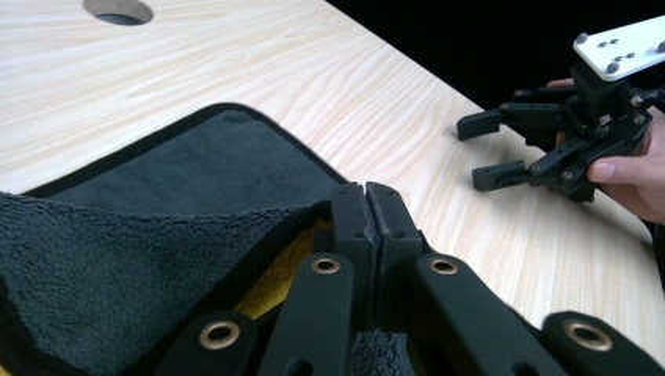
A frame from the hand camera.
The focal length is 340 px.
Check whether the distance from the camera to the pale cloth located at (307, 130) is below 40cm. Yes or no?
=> not visible
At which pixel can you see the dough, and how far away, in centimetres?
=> no dough in this image
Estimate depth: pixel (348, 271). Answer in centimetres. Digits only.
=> 6.7
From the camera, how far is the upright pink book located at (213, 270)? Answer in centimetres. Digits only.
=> not in the image
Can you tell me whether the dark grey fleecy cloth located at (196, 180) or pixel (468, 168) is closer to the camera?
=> dark grey fleecy cloth located at (196, 180)
